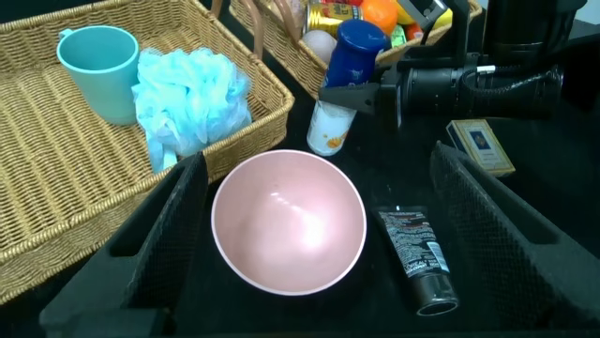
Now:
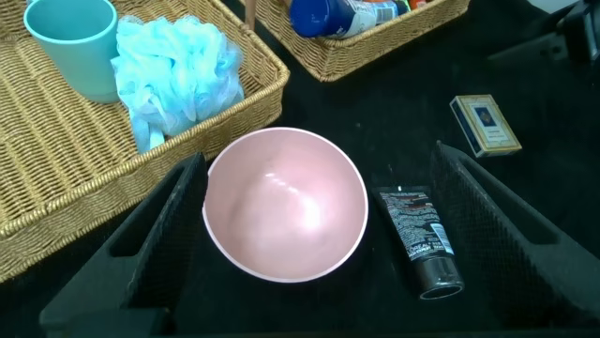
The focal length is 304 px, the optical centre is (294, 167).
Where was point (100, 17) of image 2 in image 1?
[124, 49]
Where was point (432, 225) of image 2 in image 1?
[428, 244]
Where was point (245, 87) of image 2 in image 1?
[252, 111]
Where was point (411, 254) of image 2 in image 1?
[408, 271]
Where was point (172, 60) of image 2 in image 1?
[188, 88]
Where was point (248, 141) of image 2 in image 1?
[255, 162]
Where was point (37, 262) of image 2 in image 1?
[55, 273]
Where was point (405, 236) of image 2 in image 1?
[402, 253]
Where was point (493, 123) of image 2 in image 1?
[488, 146]
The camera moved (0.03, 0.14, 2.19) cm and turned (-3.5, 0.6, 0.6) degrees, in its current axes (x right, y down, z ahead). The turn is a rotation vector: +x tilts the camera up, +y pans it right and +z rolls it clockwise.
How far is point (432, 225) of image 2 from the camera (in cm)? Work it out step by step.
Same point in image 1: (428, 244)
Lens distortion: small
Without the rotation = (428, 244) rotated by (3.5, -0.6, -0.6) degrees = (423, 223)
Parallax in x = 423 − 432 = -9 px, too small to triangulate
Depth by eye ≈ 32.3 cm
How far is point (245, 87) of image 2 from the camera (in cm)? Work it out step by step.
Same point in image 1: (252, 111)
Lens distortion: small
Without the rotation = (252, 111) rotated by (3.5, -0.6, -0.6) degrees = (247, 92)
Parallax in y = 92 − 87 = 5 px, too small to triangulate
Depth by eye ≈ 40.6 cm
